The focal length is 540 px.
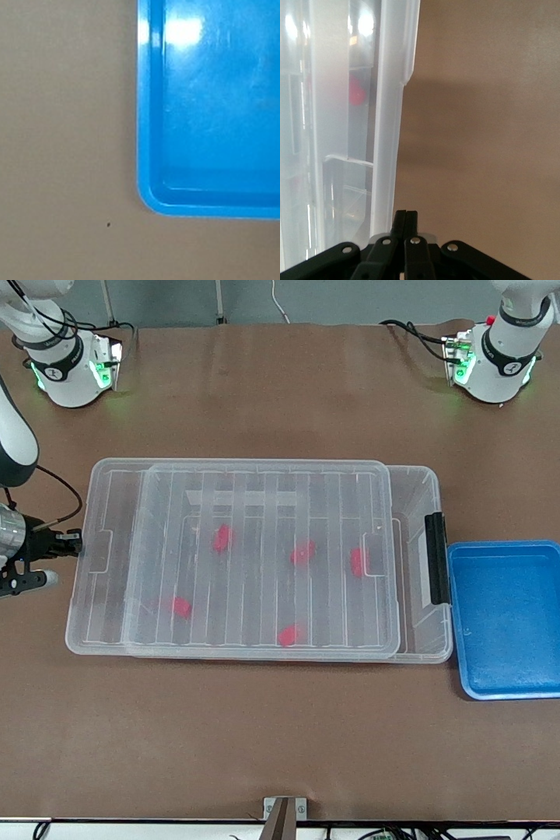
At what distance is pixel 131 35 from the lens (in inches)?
24.26

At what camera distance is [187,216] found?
0.626 metres

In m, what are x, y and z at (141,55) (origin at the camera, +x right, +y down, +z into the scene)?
(0.003, -0.090, 0.587)

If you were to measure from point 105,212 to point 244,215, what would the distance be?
16.5cm

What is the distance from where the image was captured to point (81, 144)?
64.0 centimetres

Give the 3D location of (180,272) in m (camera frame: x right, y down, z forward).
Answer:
(0.048, 0.157, 0.634)

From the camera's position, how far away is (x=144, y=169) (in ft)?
1.989

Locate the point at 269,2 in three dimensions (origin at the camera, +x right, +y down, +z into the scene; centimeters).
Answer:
(14.2, -15.1, 58.2)

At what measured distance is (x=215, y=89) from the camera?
603 millimetres

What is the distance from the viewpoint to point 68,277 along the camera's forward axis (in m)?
0.660

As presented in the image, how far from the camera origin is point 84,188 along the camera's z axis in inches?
25.38

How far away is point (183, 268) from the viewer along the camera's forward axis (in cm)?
63.3

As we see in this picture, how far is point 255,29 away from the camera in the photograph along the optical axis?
23.13 inches
